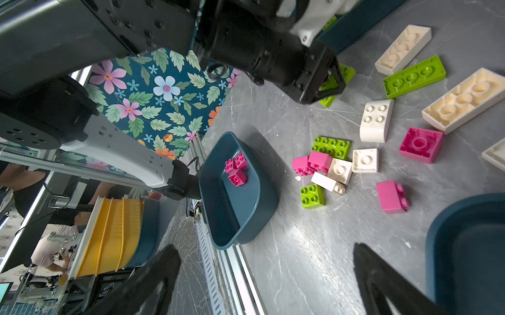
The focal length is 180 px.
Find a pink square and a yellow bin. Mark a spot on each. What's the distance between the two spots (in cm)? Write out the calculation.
Pink square: pixel (421, 145), depth ≈ 21.4 cm
Yellow bin: pixel (114, 237), depth ≈ 62.0 cm
Offset in the image plane ≈ 77.3 cm
Depth offset = 62.0 - 21.4 = 40.6 cm
Total distance = √(offset in the image plane² + depth offset²) = √(77.3² + 40.6²) = 87.3 cm
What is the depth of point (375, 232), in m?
0.230
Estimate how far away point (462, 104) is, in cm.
19.4
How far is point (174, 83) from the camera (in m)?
0.677
